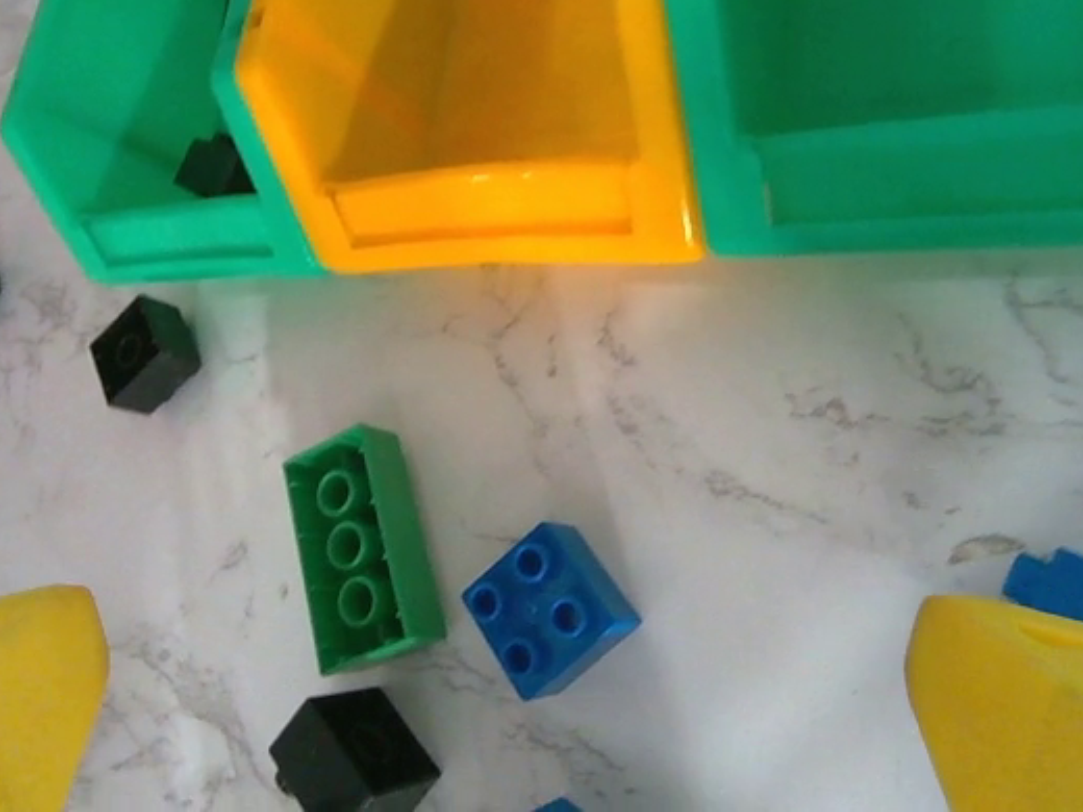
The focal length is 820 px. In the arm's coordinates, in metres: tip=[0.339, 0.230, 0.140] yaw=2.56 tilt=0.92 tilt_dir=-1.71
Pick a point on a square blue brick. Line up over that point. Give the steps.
Square blue brick: pixel (550, 611)
Going straight down, the gripper lands at: (763, 638)
Gap right in the image ≈ -0.044 m
Gap up in the image ≈ 0.006 m
Image right, in the arm's axes = (cos(yaw), sin(yaw)) = (cos(2.56), sin(2.56)) = (-0.836, 0.549)
Image up, in the arm's axes = (-sin(yaw), cos(yaw)) = (-0.549, -0.836)
Move = gap right × image right + gap up × image up = -0.044 × (-0.836, 0.549) + 0.006 × (-0.549, -0.836) = (0.033, -0.029) m
New position = tip + move = (0.339, 0.230) + (0.033, -0.029) = (0.372, 0.201) m
Distance to move = √(0.033² + (-0.029)²) = 0.044 m
Lined up to begin with (within 0.02 m)? 0.044 ≥ 0.02, so no
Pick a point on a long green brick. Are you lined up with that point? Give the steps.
Long green brick: pixel (363, 548)
Going straight down, the gripper lands at: (763, 638)
Gap right in the image ≈ -0.102 m
Gap up in the image ≈ 0.023 m
Image right, in the arm's axes = (cos(yaw), sin(yaw)) = (cos(2.56), sin(2.56)) = (-0.836, 0.549)
Image up, in the arm's axes = (-sin(yaw), cos(yaw)) = (-0.549, -0.836)
Move = gap right × image right + gap up × image up = -0.102 × (-0.836, 0.549) + 0.023 × (-0.549, -0.836) = (0.073, -0.075) m
New position = tip + move = (0.339, 0.230) + (0.073, -0.075) = (0.412, 0.155) m
Distance to move = √(0.073² + (-0.075)²) = 0.105 m
Lined up (within 0.02 m)? 0.105 ≥ 0.02, so no
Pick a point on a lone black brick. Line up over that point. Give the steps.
Lone black brick: pixel (357, 750)
Going straight down, the gripper lands at: (763, 638)
Gap right in the image ≈ -0.100 m
Gap up in the image ≈ -0.028 m
Image right, in the arm's axes = (cos(yaw), sin(yaw)) = (cos(2.56), sin(2.56)) = (-0.836, 0.549)
Image up, in the arm's axes = (-sin(yaw), cos(yaw)) = (-0.549, -0.836)
Move = gap right × image right + gap up × image up = -0.100 × (-0.836, 0.549) + (-0.028) × (-0.549, -0.836) = (0.099, -0.031) m
New position = tip + move = (0.339, 0.230) + (0.099, -0.031) = (0.438, 0.199) m
Distance to move = √(0.099² + (-0.031)²) = 0.104 m
Lined up to begin with (within 0.02 m)? 0.104 ≥ 0.02, so no
